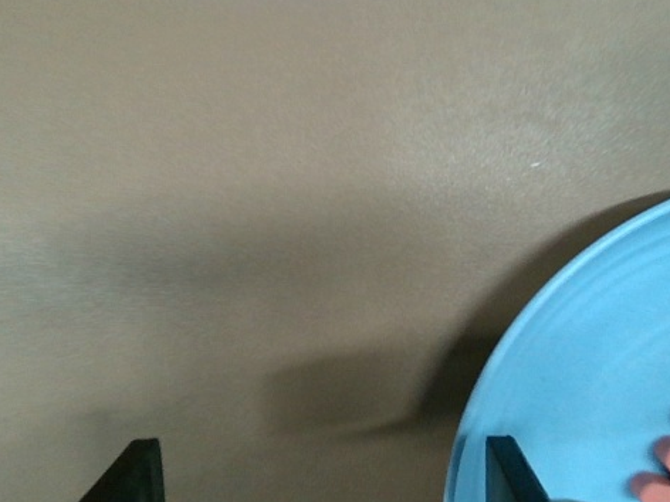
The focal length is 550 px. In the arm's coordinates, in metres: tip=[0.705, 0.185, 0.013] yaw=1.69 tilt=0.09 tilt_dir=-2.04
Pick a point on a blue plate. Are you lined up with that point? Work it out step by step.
Blue plate: at (586, 380)
Where the gripper would land: (331, 421)
Gap right in the image ≈ 0.080 m
Gap up in the image ≈ 0.017 m
Image right, in the arm's axes = (cos(yaw), sin(yaw)) = (cos(1.69), sin(1.69)) = (-0.119, 0.993)
Image up, in the arm's axes = (-sin(yaw), cos(yaw)) = (-0.993, -0.119)
Move = gap right * image right + gap up * image up = 0.080 * (-0.119, 0.993) + 0.017 * (-0.993, -0.119) = (-0.026, 0.077) m
Goal = tip + move = (0.705, 0.185) + (-0.026, 0.077) = (0.679, 0.262) m
Length of the move = sqrt((-0.026)^2 + 0.077^2) = 0.081 m
Lined up (within 0.02 m)? 0.081 >= 0.02, so no
